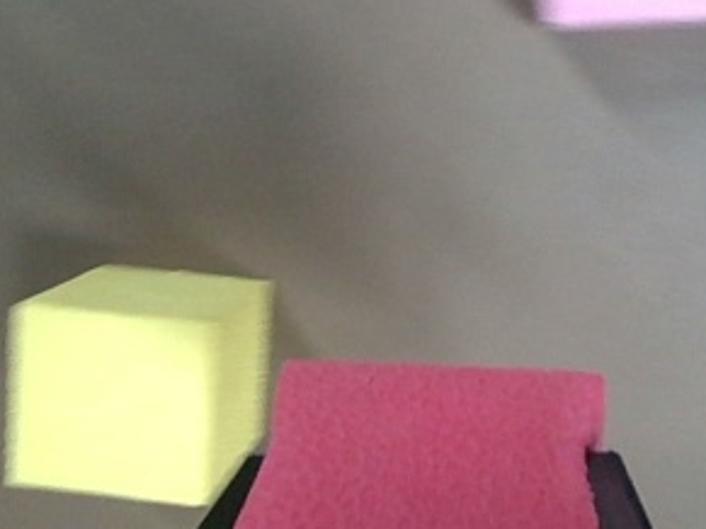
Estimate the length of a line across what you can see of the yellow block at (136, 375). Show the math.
True size ≈ 7.7 cm
Edges: (128, 495), (144, 270)
Apparent size = √((144 − 128)² + (495 − 270)²) = 226 px
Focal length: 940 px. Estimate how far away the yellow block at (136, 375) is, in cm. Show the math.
Distance from the camera = focal length × true size ÷ apparent size = 940 × 7.7 ÷ 226 = 32.0 cm
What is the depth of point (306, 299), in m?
0.348
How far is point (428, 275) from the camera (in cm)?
34.6
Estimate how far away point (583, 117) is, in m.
0.339
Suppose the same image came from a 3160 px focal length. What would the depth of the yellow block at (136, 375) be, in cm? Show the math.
Distance from the camera = focal length × true size ÷ apparent size = 3160 × 7.7 ÷ 226 = 107.7 cm
